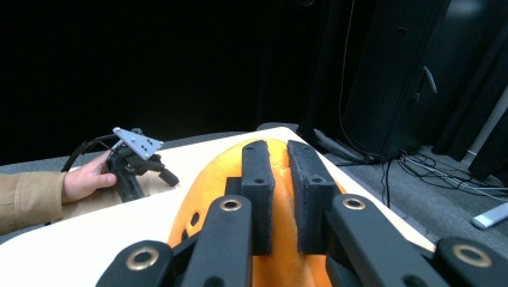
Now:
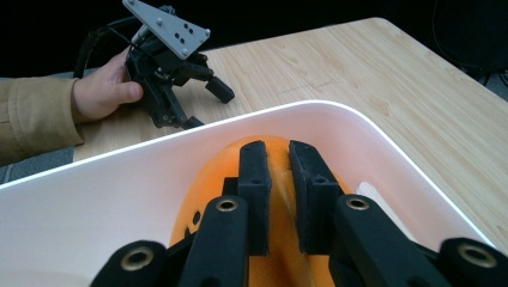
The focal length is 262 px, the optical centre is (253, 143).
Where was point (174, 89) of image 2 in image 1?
[137, 177]
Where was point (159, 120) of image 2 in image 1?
[126, 197]
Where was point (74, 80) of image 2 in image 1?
[65, 173]
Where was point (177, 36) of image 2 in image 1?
[143, 147]
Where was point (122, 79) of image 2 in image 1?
[101, 172]
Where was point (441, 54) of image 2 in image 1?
[353, 145]
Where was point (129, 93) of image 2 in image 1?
[107, 181]
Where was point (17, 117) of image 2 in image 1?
[20, 200]
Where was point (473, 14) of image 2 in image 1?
[366, 118]
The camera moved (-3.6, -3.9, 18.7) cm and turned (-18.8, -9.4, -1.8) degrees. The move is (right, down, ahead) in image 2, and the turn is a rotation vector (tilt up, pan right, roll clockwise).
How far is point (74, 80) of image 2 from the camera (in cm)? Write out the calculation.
In image 1: (65, 173)
Lens distortion: small
With the camera's turn undone = (65, 173) rotated by (18.8, 9.4, 1.8) degrees = (122, 82)
Parallax in x = 122 - 74 = 48 px
Pixels from centre = 122 - 253 = -131 px
Depth = (focal length * move right - pixels from centre * move ahead) / parallax = (262 * (-3.6) - (-131) * 18.7) / 48 = (-943.2 - (-2449.7)) / 48 = 1506.5 / 48 = 31.4 cm
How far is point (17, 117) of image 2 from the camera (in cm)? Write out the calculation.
In image 1: (20, 200)
Lens distortion: small
With the camera's turn undone = (20, 200) rotated by (18.8, 9.4, 1.8) degrees = (90, 106)
Parallax in x = 90 - 17 = 73 px
Pixels from centre = 90 - 253 = -163 px
Depth = (focal length * move right - pixels from centre * move ahead) / parallax = (262 * (-3.6) - (-163) * 18.7) / 73 = (-943.2 - (-3048.1)) / 73 = 2104.9 / 73 = 28.8 cm
